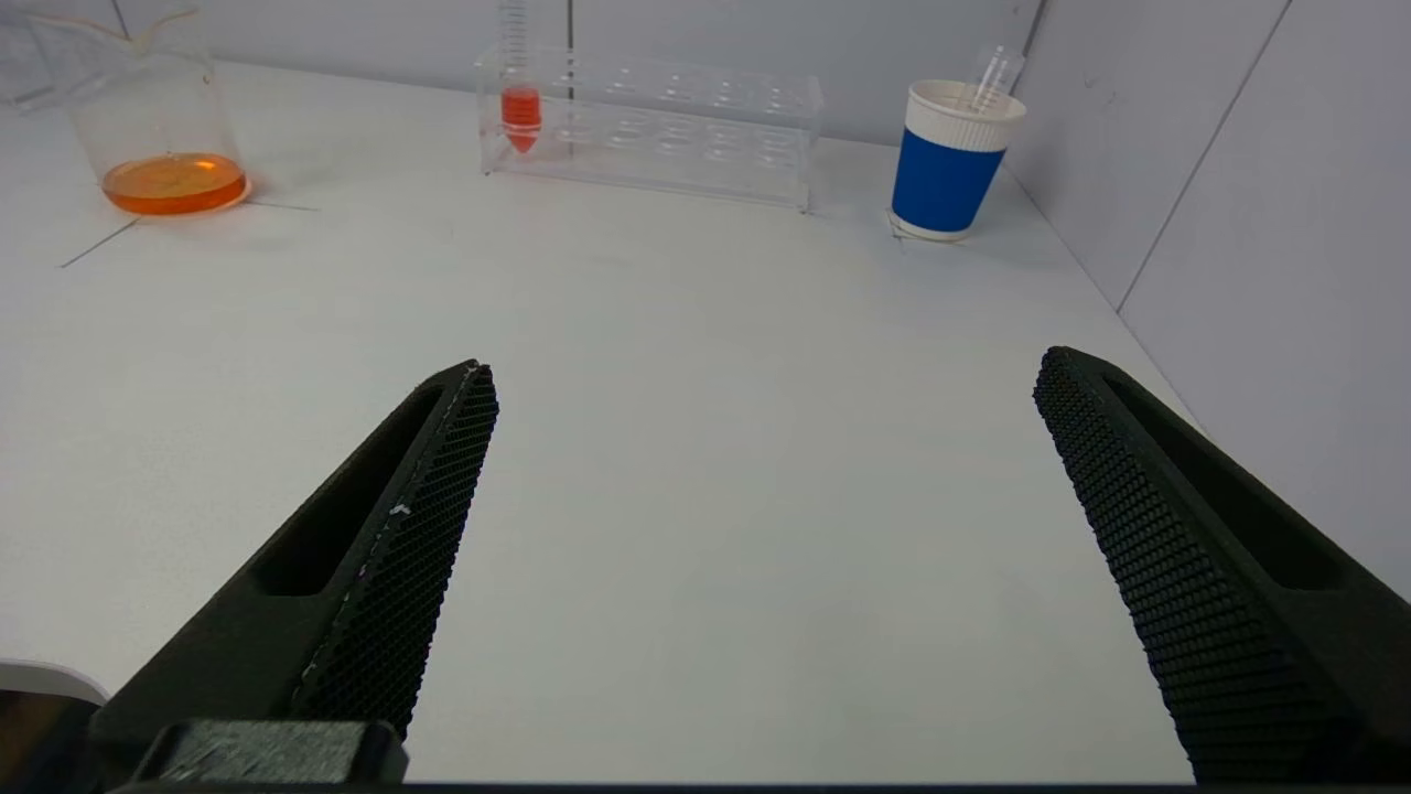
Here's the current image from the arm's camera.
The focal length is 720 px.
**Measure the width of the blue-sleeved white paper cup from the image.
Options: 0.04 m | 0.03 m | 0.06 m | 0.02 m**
0.06 m

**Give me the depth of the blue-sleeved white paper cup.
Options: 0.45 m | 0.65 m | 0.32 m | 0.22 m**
0.45 m

